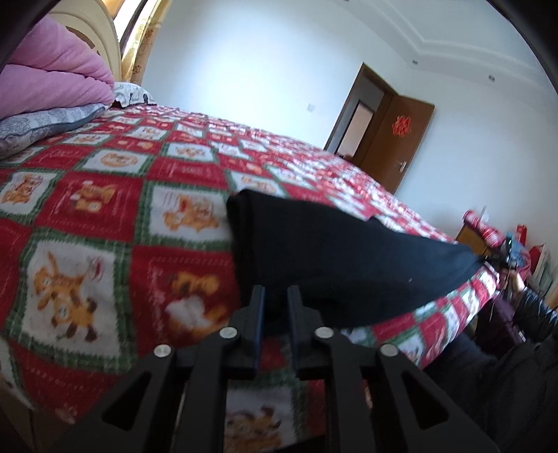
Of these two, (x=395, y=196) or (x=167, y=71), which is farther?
(x=395, y=196)

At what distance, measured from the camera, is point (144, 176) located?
0.19 m

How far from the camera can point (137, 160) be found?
0.706ft

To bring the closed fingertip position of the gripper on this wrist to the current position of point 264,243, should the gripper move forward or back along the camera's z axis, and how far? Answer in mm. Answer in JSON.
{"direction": "forward", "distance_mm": 31}

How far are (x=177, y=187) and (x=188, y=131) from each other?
14.58 inches

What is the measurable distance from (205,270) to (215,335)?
0.07 m

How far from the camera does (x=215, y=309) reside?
0.408ft

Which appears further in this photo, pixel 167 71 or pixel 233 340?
pixel 167 71

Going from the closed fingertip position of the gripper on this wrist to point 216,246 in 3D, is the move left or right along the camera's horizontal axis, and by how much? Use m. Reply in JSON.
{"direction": "left", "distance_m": 0.042}

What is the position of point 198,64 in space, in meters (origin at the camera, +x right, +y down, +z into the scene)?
(-0.752, -1.776, 1.543)

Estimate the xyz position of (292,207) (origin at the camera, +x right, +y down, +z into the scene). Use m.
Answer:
(0.020, -0.029, 0.203)

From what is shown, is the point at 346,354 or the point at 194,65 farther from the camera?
the point at 194,65

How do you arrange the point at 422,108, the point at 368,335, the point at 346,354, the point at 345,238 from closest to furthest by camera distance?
1. the point at 346,354
2. the point at 368,335
3. the point at 345,238
4. the point at 422,108

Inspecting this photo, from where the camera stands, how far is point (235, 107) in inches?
78.60

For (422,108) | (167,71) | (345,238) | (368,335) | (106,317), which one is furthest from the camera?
(422,108)

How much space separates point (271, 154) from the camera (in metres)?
0.58

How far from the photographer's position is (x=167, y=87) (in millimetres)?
1582

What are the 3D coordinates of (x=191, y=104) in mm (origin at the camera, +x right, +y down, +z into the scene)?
(-849, -1406, 1800)

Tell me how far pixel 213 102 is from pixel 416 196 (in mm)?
2684

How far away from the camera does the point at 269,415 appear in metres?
0.09

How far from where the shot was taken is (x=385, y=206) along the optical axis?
63.7 cm

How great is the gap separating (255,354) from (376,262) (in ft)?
0.62

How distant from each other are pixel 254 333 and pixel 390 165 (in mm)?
3185

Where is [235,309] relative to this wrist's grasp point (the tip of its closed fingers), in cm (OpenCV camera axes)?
(-2.3, 1.1, 0.0)

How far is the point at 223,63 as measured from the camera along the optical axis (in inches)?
64.25

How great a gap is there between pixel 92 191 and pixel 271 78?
2484 mm

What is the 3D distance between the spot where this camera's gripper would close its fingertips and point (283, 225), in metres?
0.07
